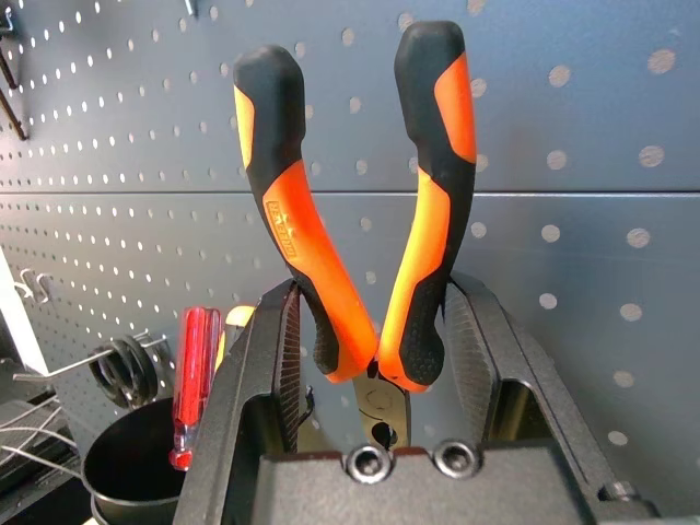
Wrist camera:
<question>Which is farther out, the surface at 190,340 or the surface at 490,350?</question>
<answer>the surface at 190,340</answer>
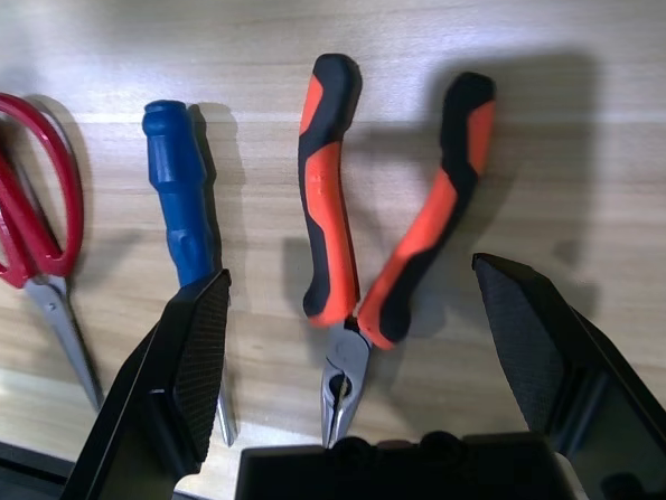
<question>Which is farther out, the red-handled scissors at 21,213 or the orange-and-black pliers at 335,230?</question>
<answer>the red-handled scissors</answer>
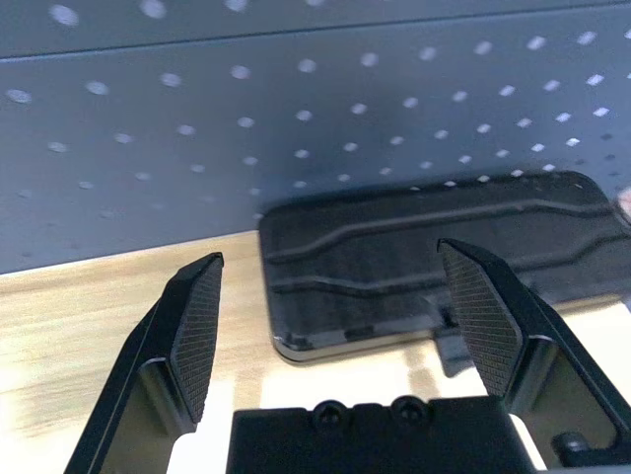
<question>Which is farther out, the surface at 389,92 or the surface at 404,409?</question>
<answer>the surface at 389,92</answer>
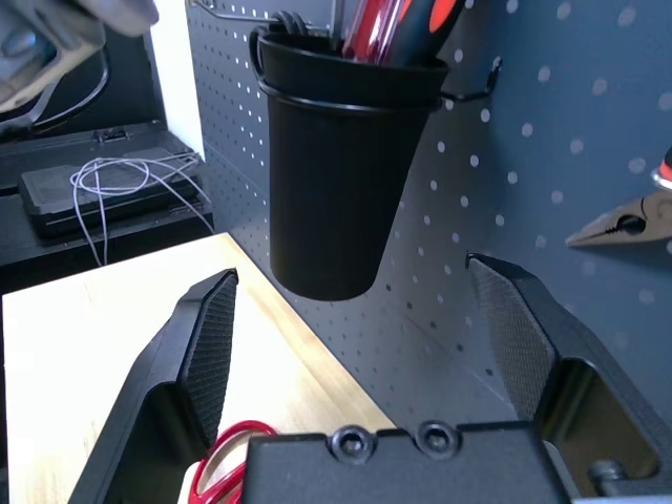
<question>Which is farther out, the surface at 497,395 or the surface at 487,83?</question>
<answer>the surface at 497,395</answer>
